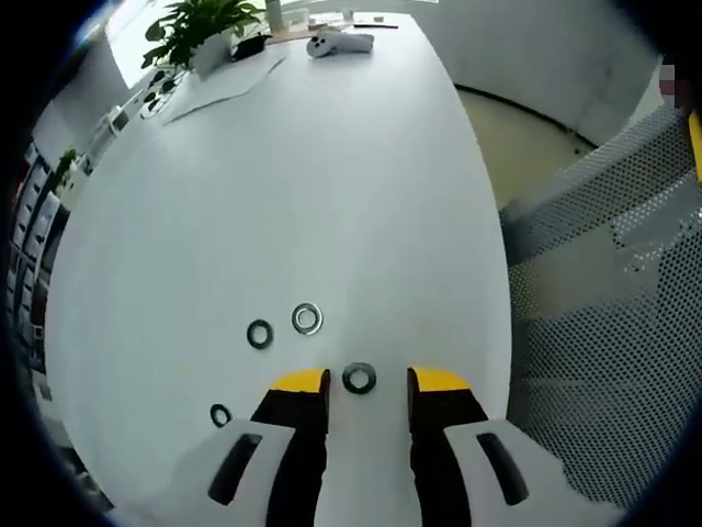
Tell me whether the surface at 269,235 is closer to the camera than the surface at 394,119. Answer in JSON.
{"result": true}

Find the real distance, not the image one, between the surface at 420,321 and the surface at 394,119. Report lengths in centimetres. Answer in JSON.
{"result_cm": 19.9}

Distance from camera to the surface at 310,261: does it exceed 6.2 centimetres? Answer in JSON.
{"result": true}

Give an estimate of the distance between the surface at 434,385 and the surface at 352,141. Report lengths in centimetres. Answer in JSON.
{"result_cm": 20.1}

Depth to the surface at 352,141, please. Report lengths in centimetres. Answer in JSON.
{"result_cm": 19.2}

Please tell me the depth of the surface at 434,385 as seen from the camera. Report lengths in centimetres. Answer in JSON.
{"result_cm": 8.6}

